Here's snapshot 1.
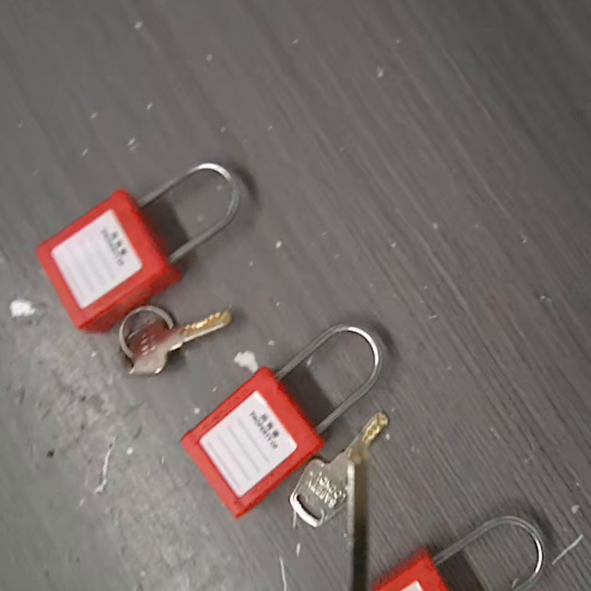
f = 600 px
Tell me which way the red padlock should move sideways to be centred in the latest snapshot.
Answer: right
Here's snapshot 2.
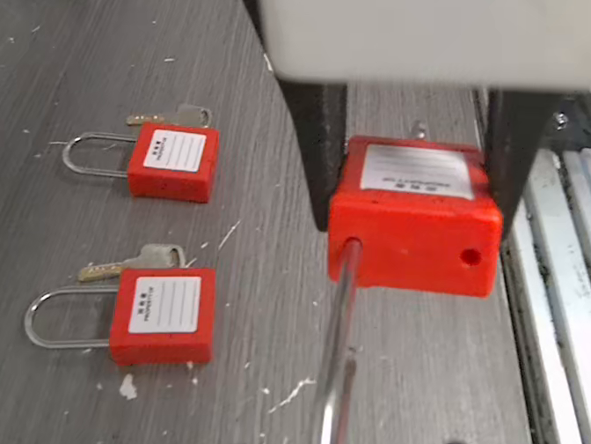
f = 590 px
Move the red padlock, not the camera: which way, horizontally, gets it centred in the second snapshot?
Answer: left
